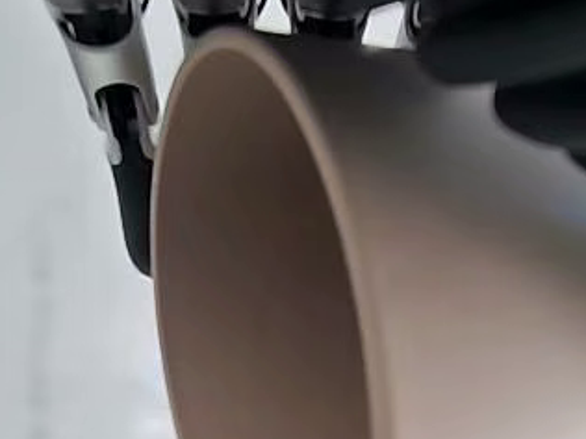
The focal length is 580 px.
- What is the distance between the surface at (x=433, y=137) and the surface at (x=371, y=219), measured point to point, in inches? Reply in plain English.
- Looks like 0.7 inches.
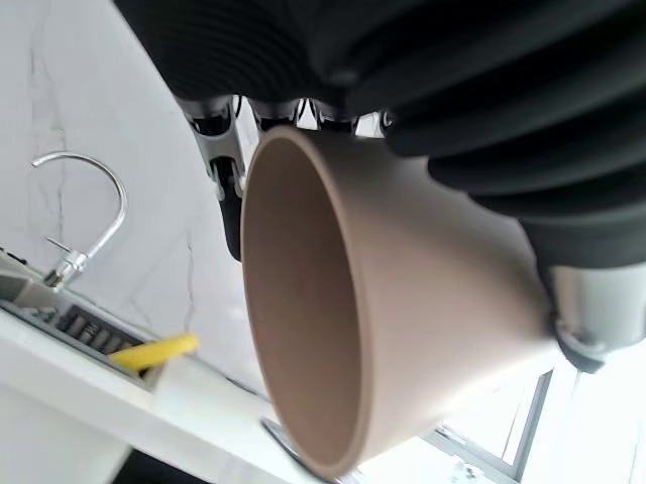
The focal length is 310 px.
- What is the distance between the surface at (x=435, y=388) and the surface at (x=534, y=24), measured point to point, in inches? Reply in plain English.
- Looks like 2.6 inches.
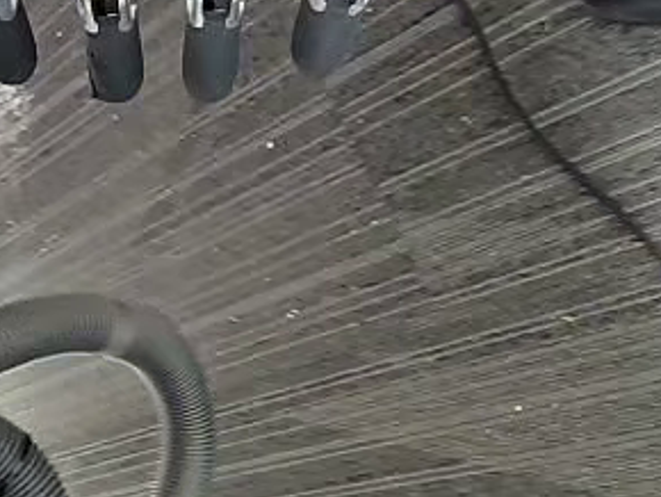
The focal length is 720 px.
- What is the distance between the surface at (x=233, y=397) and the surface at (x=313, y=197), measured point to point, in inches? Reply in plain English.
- Looks like 10.5 inches.
